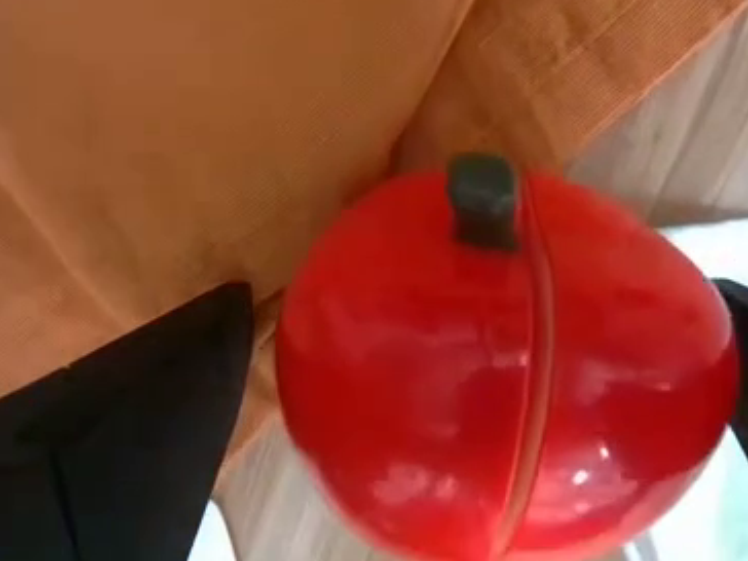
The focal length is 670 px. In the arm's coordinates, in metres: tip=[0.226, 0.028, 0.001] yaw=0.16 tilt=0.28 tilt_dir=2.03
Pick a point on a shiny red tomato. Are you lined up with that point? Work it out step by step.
Shiny red tomato: pixel (504, 362)
Where the gripper would land: (484, 308)
Gap right in the picture ≈ 0.002 m
Gap up in the picture ≈ 0.004 m
Picture right, in the arm's axes = (cos(yaw), sin(yaw)) = (cos(0.16), sin(0.16)) = (0.987, 0.159)
Picture up, in the arm's axes = (-sin(yaw), cos(yaw)) = (-0.159, 0.987)
Move = gap right · picture right + gap up · picture up = 0.002 · (0.987, 0.159) + 0.004 · (-0.159, 0.987) = (0.001, 0.004) m
Goal = tip + move = (0.226, 0.028) + (0.001, 0.004) = (0.227, 0.032) m
Length of the move = √(0.001² + 0.004²) = 0.004 m
Lined up (within 0.02 m)? 0.004 < 0.02, so yes
